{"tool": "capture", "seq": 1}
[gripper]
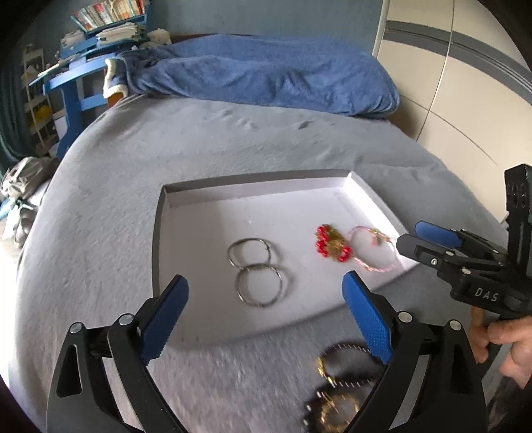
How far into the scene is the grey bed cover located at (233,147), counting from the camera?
39.3 cm
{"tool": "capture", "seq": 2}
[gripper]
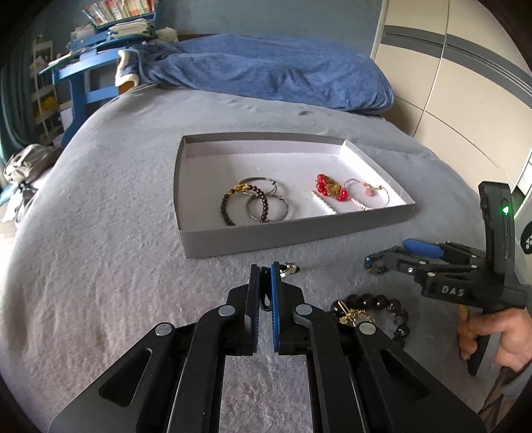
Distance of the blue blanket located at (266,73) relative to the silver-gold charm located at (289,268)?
89.1 cm
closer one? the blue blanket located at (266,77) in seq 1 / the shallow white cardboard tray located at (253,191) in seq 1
the shallow white cardboard tray
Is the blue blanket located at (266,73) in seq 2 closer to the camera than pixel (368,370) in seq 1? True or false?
false
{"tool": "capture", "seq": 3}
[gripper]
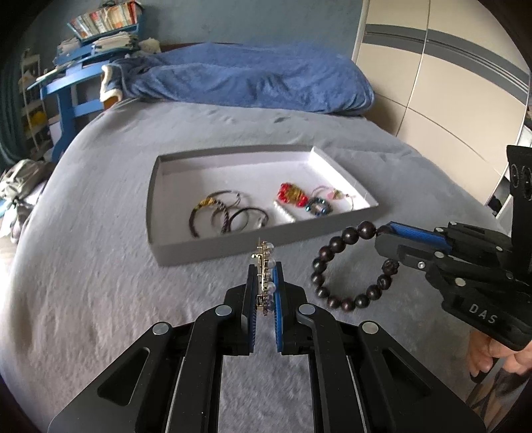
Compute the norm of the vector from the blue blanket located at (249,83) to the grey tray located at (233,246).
86.6 cm
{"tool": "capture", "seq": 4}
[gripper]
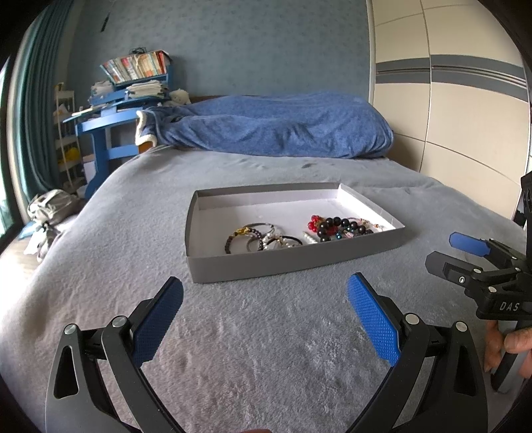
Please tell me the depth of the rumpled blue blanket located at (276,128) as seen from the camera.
93.4 cm
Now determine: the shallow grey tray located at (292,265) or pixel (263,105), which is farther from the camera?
pixel (263,105)
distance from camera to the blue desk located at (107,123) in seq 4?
98.2 cm
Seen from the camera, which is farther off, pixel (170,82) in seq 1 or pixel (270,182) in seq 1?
pixel (170,82) in seq 1
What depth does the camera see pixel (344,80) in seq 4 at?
155.7 cm
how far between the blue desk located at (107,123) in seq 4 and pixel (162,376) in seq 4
156.4 cm
